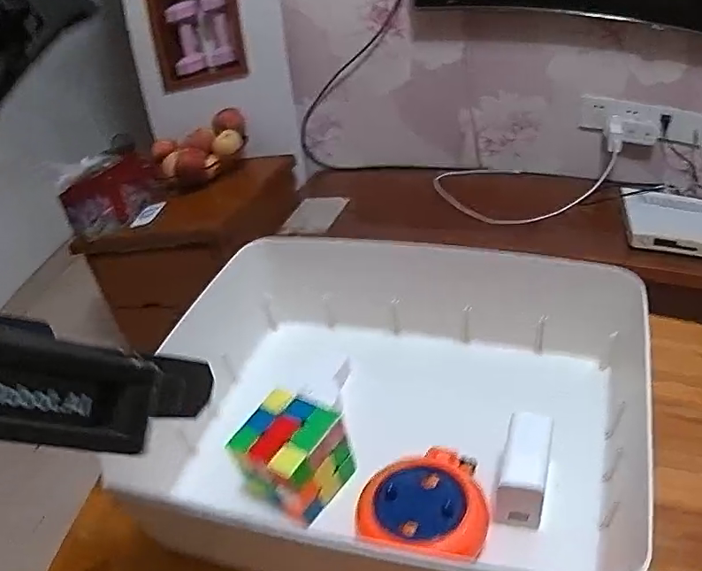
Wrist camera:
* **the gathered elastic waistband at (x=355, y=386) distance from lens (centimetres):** gathered elastic waistband not found
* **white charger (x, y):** (x=526, y=474)
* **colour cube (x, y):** (x=294, y=456)
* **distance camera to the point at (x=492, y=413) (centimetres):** 35.4
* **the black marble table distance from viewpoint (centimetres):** not found
